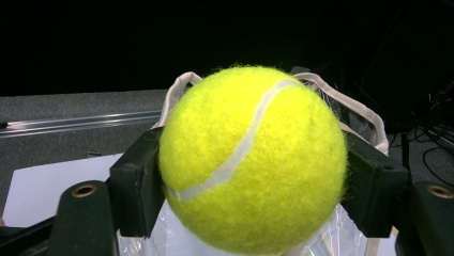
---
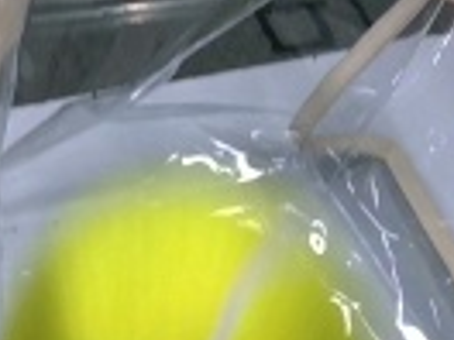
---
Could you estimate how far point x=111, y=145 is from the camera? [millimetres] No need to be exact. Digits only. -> 361
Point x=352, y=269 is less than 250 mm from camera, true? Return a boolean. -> False
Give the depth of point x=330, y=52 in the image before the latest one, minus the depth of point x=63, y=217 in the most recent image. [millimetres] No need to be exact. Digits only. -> 1011
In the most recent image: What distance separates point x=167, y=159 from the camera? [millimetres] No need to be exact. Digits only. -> 362
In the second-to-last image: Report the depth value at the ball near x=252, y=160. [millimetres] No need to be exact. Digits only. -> 60
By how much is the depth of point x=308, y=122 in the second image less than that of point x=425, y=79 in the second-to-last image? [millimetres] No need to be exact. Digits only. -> 810
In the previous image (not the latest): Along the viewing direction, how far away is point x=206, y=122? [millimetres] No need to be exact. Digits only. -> 65
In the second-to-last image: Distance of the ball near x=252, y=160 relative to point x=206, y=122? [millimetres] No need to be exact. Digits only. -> 16
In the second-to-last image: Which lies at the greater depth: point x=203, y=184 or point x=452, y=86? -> point x=452, y=86
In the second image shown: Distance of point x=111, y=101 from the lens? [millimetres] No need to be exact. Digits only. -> 371
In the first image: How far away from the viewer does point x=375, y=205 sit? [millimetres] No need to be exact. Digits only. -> 71
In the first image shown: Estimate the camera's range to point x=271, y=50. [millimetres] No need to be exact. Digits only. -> 1373
